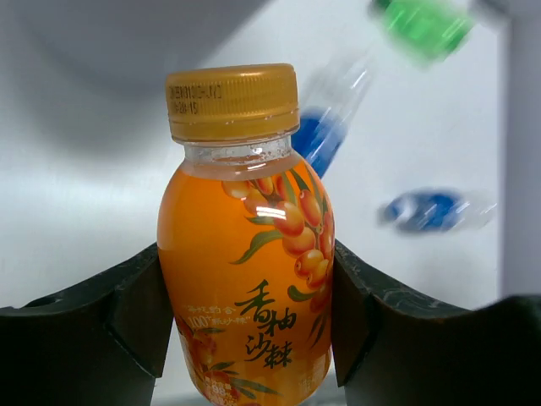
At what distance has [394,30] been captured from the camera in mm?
520

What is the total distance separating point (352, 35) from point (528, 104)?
48.5 cm

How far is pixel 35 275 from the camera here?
11.62 inches

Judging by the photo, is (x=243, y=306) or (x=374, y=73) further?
(x=374, y=73)

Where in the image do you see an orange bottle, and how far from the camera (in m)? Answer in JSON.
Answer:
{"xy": [246, 255], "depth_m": 0.094}

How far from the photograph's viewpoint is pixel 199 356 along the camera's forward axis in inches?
4.45

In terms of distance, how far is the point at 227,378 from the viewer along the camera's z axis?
0.11 m

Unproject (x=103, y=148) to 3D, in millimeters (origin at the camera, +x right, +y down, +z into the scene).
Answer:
(-157, -56, 323)

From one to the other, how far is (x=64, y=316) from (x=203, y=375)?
2.73 inches

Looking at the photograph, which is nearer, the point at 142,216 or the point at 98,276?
the point at 98,276

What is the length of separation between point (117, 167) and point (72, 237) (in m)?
0.08

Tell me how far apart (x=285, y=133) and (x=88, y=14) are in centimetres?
32.4

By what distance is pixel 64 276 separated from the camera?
30.6cm

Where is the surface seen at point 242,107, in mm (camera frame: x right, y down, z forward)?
(-6, -26, 89)

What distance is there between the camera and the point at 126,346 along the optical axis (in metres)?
0.09

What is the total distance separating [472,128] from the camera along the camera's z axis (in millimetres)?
619

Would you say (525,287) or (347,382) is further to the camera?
(525,287)

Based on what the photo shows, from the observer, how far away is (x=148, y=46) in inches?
13.51
